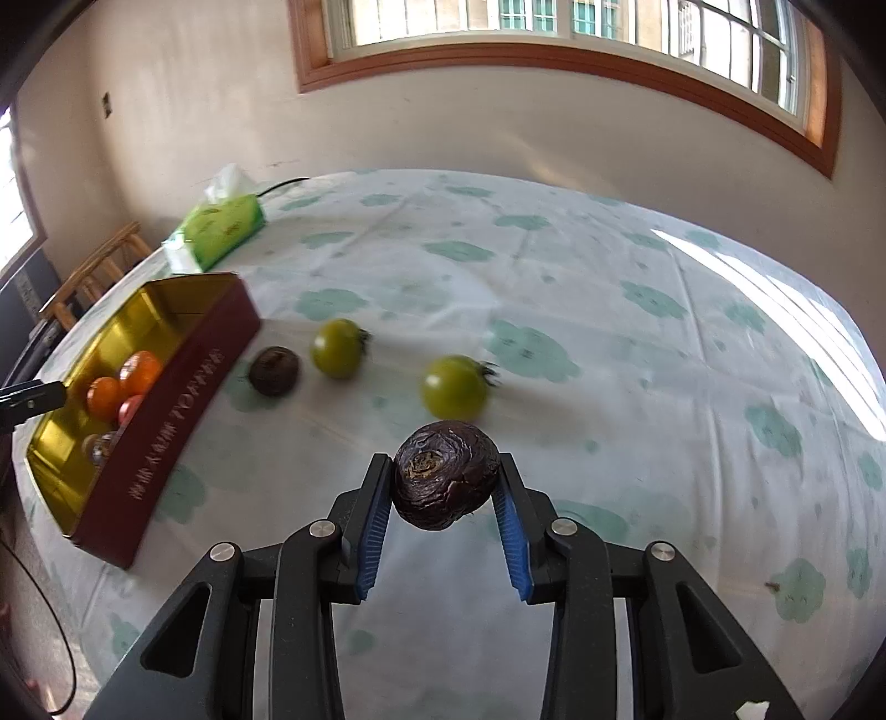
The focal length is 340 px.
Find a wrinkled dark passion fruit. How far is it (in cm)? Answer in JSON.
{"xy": [445, 476], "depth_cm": 10.0}
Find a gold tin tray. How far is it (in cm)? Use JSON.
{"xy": [166, 292], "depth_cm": 26.3}
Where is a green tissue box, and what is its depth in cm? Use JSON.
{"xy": [215, 228], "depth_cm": 33.7}
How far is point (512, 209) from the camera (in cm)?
37.8
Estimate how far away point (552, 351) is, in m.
0.218
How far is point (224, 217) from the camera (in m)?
0.350
